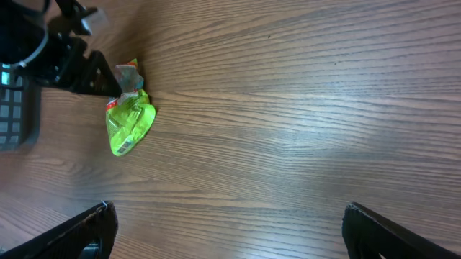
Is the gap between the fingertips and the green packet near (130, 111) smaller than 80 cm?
Yes
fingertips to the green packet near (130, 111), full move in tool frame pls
17.1 cm left, 6.9 cm down, 30.6 cm forward
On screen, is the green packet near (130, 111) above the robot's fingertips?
Yes
